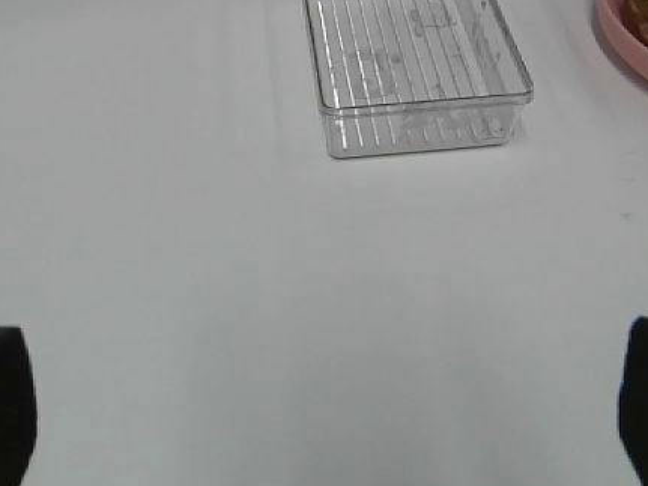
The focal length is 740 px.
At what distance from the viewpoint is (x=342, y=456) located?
0.367 metres

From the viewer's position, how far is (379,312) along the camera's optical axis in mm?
414

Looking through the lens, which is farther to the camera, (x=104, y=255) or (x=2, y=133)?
(x=2, y=133)

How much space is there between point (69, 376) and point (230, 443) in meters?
0.092

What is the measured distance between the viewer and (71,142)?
19.21 inches

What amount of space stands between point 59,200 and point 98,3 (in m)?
0.200

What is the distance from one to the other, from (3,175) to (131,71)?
117mm

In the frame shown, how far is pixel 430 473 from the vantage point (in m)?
0.363

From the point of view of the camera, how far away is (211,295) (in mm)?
420

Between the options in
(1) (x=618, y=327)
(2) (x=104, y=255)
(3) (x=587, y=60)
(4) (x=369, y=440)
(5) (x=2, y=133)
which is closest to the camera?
(4) (x=369, y=440)

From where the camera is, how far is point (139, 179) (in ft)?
1.540

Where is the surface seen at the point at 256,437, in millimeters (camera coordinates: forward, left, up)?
(373, 33, -94)

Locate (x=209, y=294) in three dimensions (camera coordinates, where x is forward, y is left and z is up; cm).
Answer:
(42.0, 6.4, -2.8)

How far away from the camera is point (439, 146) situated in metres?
0.482

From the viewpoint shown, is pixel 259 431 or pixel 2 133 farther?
pixel 2 133

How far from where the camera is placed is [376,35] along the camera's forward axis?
555 millimetres

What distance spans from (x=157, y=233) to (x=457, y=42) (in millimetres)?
269

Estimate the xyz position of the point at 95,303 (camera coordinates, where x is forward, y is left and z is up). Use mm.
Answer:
(417, 126, -33)

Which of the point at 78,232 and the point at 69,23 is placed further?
the point at 69,23

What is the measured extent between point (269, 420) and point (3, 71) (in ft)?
1.078

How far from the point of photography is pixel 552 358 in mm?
398

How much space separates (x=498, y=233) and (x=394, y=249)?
0.210 feet

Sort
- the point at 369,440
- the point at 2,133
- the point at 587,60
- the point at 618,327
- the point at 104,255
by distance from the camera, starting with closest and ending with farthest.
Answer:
the point at 369,440
the point at 618,327
the point at 104,255
the point at 2,133
the point at 587,60
